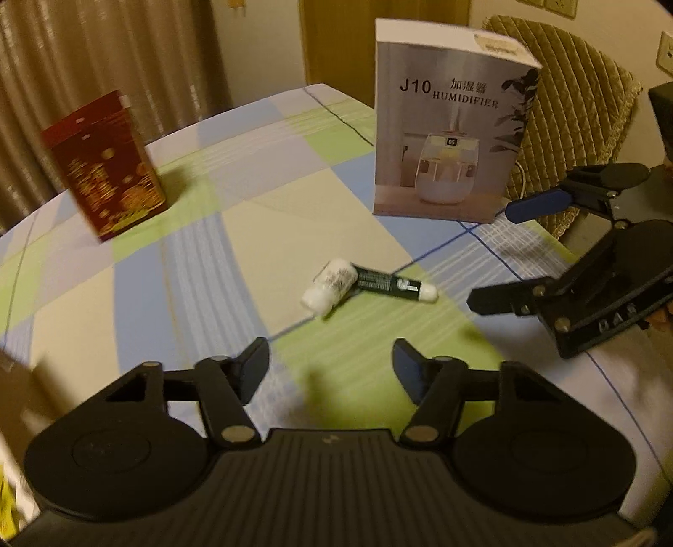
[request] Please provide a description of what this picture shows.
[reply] A robotic gripper faces a table with a checked cloth, on which a humidifier package, a red package, a white bottle and a dark tube are placed, while another black gripper is visible on the right.
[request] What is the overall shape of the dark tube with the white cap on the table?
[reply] Long and narrow
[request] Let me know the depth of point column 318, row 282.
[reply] 24.9 cm
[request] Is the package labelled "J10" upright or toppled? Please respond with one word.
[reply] Upright
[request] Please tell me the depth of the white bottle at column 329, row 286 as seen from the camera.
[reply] 24.6 cm
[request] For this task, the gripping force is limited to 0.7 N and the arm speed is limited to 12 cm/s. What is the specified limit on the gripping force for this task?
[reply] 0.7 N
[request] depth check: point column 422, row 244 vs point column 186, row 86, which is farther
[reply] point column 186, row 86
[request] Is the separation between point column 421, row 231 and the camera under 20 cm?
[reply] no
